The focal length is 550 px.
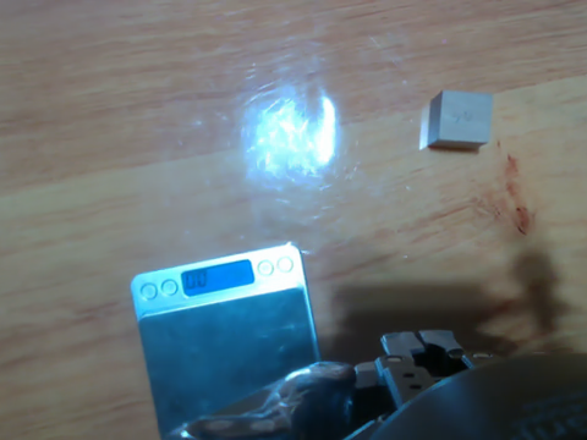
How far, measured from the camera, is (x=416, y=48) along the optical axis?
0.350 m

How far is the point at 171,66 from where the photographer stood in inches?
13.97

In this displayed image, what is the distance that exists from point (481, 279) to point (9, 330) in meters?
0.300

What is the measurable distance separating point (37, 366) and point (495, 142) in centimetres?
32.3

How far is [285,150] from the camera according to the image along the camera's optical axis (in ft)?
1.158

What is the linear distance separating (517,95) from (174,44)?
0.723 ft

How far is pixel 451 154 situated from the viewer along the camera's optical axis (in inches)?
13.78

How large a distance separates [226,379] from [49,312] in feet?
0.394

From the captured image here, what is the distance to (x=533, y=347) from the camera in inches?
13.76

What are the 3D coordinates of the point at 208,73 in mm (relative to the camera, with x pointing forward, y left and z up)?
(354, 53, 92)

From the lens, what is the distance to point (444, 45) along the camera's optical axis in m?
0.350

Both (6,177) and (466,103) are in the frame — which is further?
(6,177)

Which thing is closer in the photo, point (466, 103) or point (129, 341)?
point (466, 103)

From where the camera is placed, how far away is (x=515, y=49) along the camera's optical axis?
0.349 meters

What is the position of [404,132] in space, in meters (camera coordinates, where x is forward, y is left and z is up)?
(0.351, -0.071, 0.056)

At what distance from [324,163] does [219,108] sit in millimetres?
75

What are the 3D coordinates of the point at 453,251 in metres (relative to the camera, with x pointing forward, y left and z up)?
(0.350, -0.102, -0.020)

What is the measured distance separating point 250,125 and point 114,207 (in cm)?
10.0

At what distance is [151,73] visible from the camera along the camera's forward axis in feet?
1.165

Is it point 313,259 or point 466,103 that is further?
point 313,259

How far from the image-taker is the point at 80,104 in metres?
0.356
